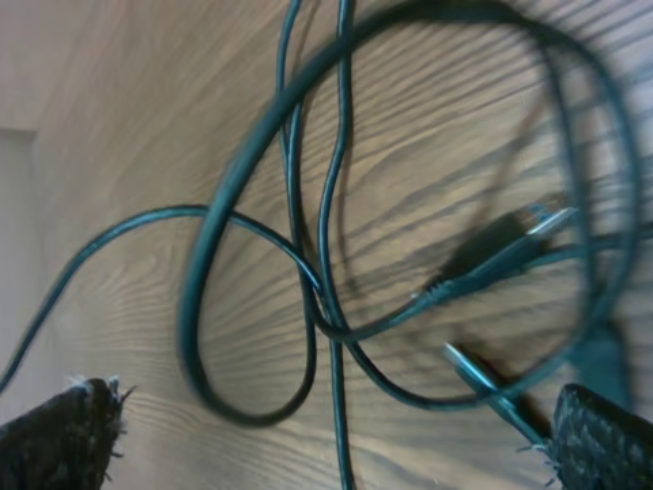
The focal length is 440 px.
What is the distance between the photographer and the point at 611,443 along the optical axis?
7.5 centimetres

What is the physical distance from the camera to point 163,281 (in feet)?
1.181

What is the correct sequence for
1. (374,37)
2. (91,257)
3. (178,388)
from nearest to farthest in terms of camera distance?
(374,37)
(178,388)
(91,257)

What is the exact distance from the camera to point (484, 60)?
142 mm

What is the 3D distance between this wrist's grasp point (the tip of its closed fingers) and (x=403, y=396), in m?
0.092

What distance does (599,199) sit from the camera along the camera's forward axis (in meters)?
0.121

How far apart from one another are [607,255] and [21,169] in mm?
871

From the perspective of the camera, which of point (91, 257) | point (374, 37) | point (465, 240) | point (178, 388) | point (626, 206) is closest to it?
point (626, 206)

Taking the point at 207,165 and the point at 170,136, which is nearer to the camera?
the point at 207,165

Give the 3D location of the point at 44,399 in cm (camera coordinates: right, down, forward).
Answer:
(-45.0, 24.7, 71.6)

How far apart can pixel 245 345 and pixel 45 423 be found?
202 millimetres

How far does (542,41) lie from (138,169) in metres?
0.341

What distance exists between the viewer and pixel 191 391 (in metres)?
0.338

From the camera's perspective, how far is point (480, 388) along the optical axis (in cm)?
15.3

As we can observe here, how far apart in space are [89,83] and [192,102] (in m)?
0.248

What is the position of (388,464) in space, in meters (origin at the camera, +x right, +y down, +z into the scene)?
(0.027, 0.096, 0.191)

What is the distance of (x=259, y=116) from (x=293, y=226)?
67 mm

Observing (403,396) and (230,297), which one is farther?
(230,297)

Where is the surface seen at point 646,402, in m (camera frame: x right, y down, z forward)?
(0.087, 0.043, 0.116)

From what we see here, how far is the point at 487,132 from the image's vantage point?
0.473 feet

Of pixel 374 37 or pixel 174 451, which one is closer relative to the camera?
pixel 374 37

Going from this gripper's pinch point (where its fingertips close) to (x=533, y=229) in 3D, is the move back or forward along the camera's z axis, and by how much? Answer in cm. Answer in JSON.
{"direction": "forward", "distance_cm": 4.0}

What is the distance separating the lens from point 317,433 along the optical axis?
0.226 meters

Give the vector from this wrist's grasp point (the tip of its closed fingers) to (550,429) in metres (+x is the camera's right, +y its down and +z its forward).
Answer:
(0.068, 0.024, 0.041)

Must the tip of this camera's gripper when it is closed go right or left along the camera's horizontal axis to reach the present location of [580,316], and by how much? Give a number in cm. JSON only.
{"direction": "right", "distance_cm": 7.2}

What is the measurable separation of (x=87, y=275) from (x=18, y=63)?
25.4 centimetres

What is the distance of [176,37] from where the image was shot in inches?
12.18
